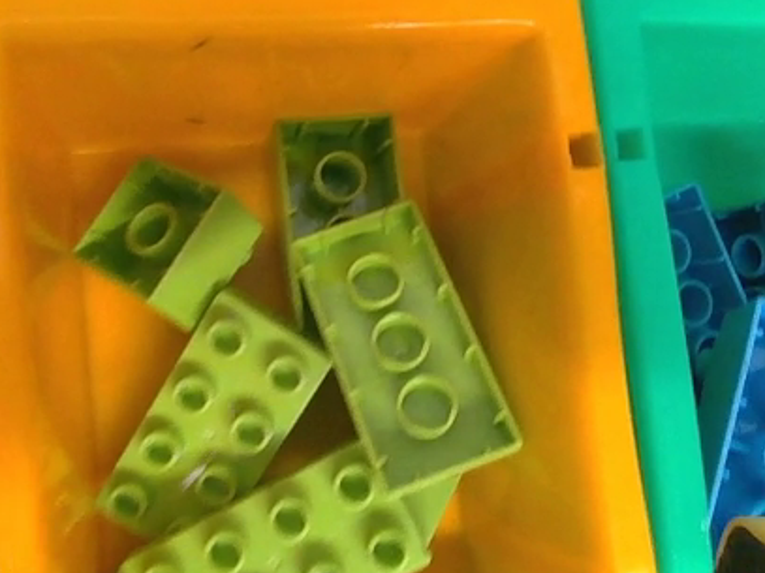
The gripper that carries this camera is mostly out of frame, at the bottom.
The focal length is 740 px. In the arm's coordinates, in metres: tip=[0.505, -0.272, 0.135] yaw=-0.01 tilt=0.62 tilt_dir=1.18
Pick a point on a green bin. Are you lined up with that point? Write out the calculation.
Green bin: pixel (653, 297)
Spot straight below the gripper: (258, 465)
Gap right in the image ≈ 0.070 m
Gap up in the image ≈ 0.037 m
Image right, in the arm's axes = (cos(yaw), sin(yaw)) = (cos(-0.01), sin(-0.01)) = (1.000, -0.010)
Image up, in the arm's axes = (-sin(yaw), cos(yaw)) = (0.010, 1.000)
Move = gap right * image right + gap up * image up = 0.070 * (1.000, -0.010) + 0.037 * (0.010, 1.000) = (0.070, 0.036) m
Target = tip + move = (0.505, -0.272) + (0.070, 0.036) = (0.575, -0.236) m
Length of the move = sqrt(0.070^2 + 0.036^2) = 0.079 m
Lined up (within 0.02 m)? 0.079 >= 0.02, so no
